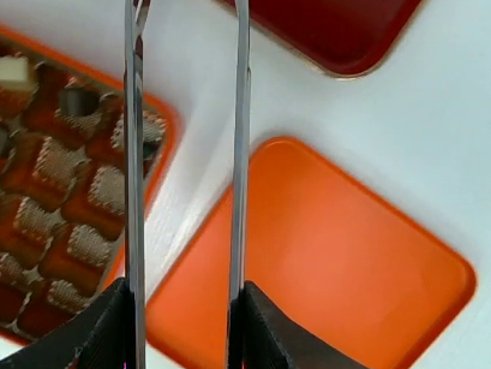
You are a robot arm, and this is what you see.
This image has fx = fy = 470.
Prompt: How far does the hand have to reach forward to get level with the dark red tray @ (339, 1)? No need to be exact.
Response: Estimated 22 centimetres.

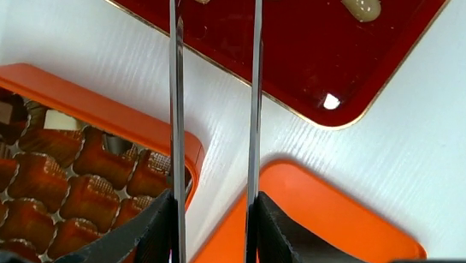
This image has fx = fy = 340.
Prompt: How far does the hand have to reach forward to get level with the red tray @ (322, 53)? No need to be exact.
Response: Estimated 15 centimetres.

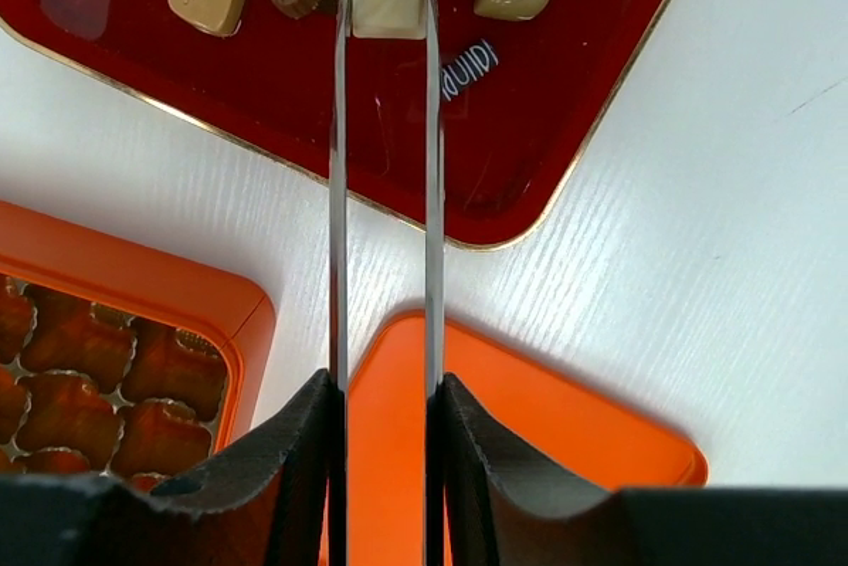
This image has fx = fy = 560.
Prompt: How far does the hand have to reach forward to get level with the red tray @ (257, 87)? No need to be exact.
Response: Estimated 14 centimetres.

